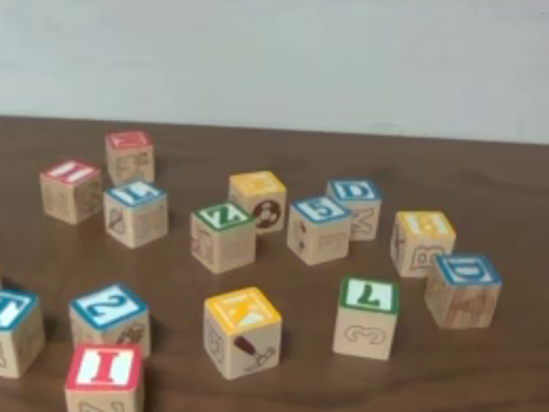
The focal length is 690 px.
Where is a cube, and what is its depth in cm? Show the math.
Location: (243, 324)
Edges: (231, 292), (253, 371)
Span in the image = √((253 − 231)² + (371 − 292)²) = 82 px
Physical span ≈ 4.1 cm
Distance = focal length × physical span ÷ span in the image = 690 × 4.1 ÷ 82 = 34.5 cm
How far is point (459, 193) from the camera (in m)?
0.516
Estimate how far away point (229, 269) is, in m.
0.417
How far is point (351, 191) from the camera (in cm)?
44.8
